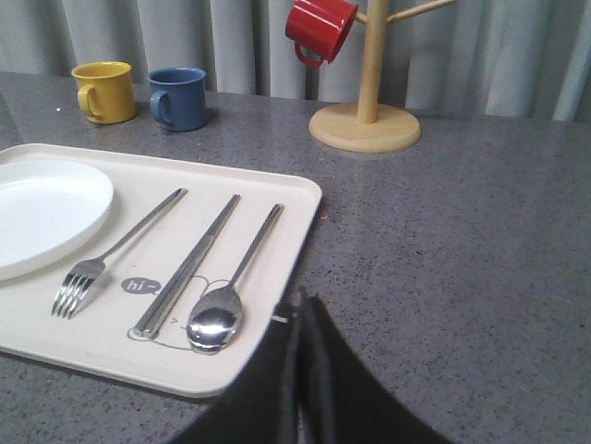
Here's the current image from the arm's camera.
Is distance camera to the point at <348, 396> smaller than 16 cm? yes
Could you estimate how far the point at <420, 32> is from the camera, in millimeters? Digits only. 628
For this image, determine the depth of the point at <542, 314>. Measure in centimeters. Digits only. 33.1
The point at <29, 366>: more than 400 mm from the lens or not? no
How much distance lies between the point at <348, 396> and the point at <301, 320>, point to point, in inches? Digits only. 1.2
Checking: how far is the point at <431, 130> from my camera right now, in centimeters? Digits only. 60.9
